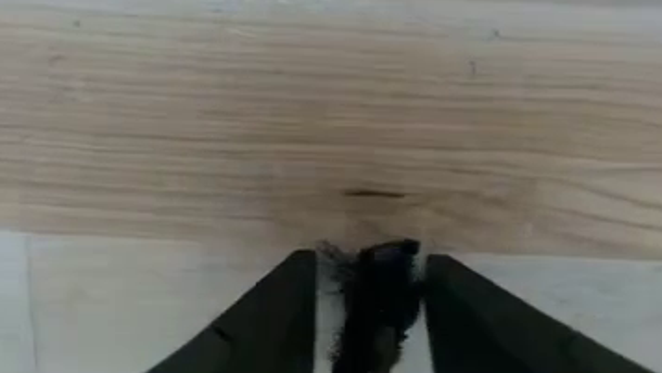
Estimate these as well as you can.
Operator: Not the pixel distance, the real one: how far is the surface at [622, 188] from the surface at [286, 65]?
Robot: 6.0 cm.
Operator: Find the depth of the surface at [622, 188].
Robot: 10.2 cm.
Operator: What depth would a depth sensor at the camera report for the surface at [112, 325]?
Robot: 10.7 cm.
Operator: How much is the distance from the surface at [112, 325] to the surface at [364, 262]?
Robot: 4.7 cm.
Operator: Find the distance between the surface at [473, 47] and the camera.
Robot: 9.5 cm.
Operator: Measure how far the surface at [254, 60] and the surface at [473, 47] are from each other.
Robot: 3.5 cm.
